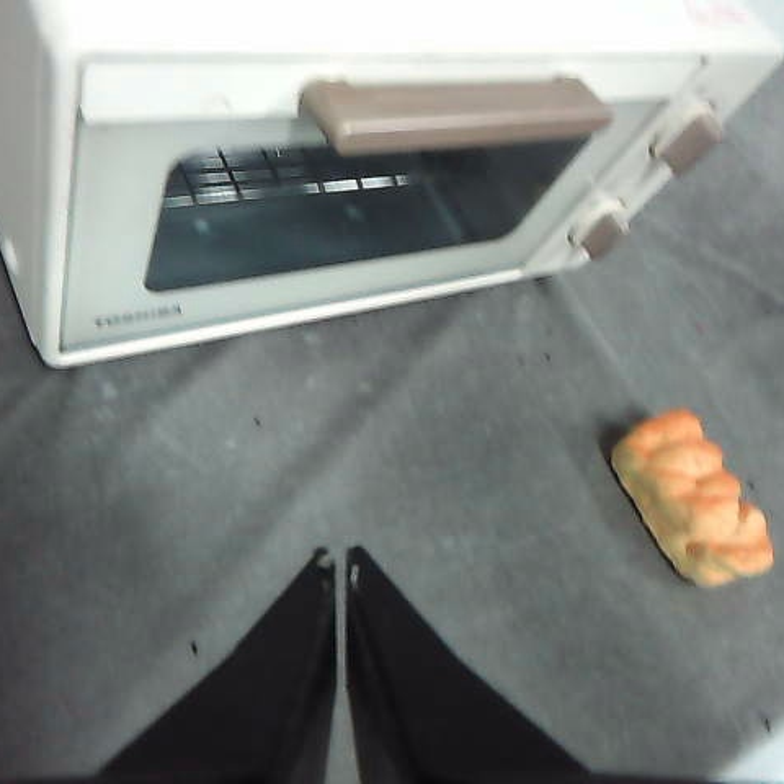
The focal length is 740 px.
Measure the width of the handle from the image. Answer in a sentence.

My estimate is 26 mm.

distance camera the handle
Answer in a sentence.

It's about 267 mm away.

